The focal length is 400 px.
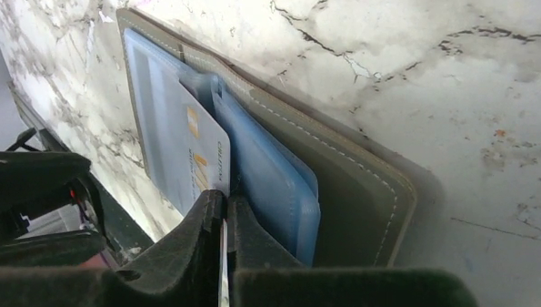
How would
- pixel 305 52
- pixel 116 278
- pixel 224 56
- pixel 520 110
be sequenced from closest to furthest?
pixel 116 278
pixel 520 110
pixel 305 52
pixel 224 56

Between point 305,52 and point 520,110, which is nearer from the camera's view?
point 520,110

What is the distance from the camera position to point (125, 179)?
0.30 metres

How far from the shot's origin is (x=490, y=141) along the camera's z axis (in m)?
0.08

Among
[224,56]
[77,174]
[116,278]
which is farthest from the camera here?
[77,174]

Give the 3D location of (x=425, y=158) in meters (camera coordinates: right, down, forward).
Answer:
(0.036, 0.001, 0.095)

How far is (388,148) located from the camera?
0.10 m

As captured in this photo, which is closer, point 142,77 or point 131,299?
point 131,299

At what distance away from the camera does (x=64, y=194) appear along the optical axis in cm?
47.2

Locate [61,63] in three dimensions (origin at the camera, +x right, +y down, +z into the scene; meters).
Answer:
(-0.177, -0.076, 0.318)

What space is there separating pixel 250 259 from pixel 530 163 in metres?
0.06

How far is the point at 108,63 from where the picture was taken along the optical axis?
0.23 metres

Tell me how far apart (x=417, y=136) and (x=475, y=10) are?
0.03m

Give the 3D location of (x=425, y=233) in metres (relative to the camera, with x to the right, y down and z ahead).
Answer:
(0.039, 0.020, 0.103)

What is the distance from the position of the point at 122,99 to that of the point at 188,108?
0.11m

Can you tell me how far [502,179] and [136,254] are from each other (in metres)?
0.35

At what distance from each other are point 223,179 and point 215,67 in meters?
0.04

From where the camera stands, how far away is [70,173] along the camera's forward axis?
0.576 ft

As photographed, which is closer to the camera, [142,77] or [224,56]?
[224,56]

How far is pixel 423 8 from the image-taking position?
3.20 inches

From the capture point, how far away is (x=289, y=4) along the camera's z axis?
107 millimetres

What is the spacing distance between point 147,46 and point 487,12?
0.13 meters

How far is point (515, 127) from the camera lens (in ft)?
0.26
